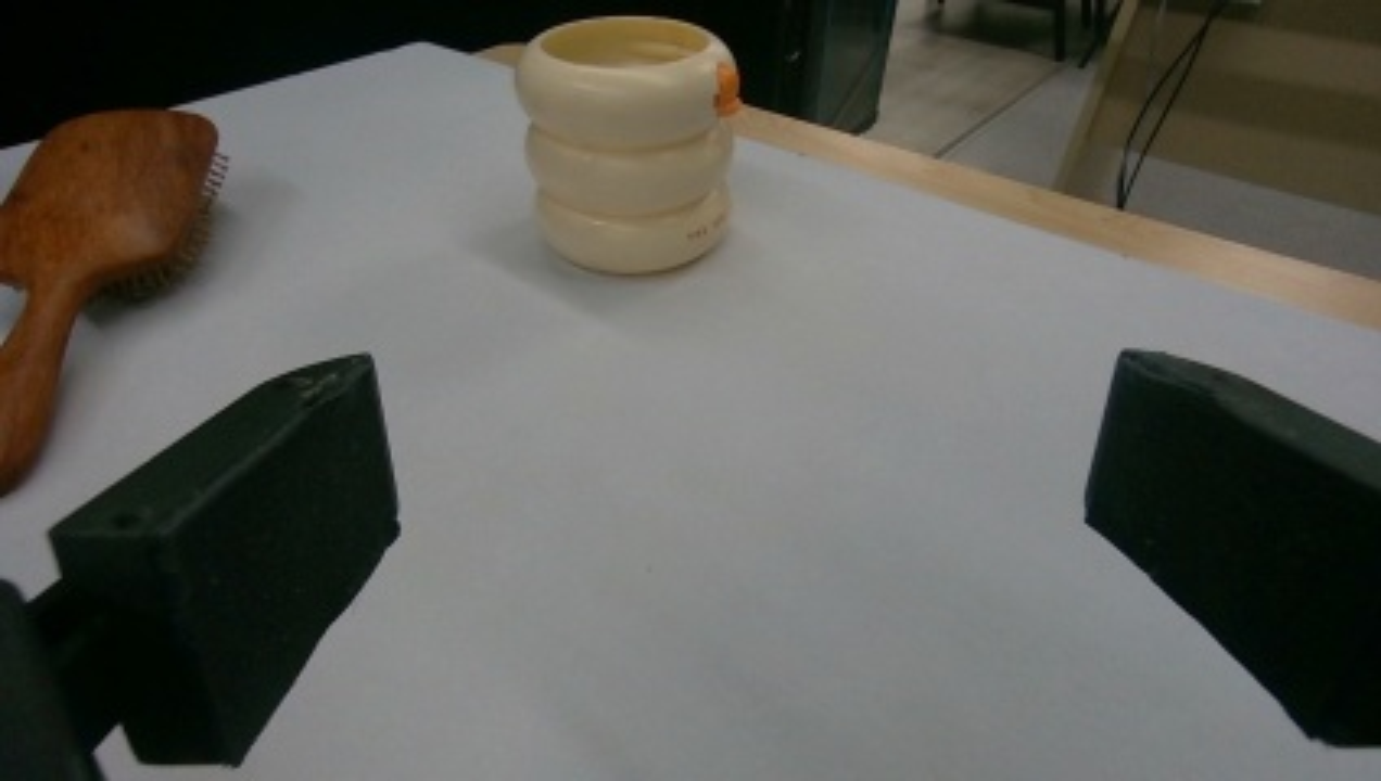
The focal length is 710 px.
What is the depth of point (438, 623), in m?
0.214
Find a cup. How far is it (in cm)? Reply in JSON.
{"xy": [630, 148], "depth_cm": 31.0}
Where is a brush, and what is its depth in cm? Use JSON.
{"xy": [89, 245], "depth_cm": 30.4}
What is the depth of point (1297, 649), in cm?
6.6
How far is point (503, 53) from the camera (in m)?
0.688
